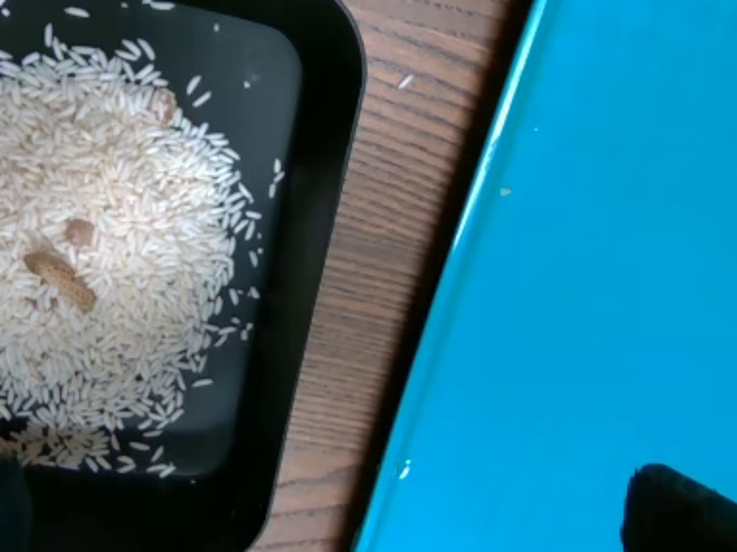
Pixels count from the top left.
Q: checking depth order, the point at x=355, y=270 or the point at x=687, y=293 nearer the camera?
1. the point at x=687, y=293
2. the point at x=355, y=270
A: 2.
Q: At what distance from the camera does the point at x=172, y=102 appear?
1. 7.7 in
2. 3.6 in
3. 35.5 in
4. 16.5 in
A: 1.
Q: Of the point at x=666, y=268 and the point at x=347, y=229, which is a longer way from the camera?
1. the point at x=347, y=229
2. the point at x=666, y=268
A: 2.
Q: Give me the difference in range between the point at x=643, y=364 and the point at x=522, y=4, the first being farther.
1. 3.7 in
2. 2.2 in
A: 2.
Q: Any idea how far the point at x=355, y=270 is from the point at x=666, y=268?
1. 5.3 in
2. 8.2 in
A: 1.
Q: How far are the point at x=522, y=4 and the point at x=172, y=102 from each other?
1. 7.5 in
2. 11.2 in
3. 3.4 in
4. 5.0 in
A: 4.
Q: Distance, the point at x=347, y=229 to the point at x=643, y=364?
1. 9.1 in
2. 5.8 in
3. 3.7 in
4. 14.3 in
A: 2.
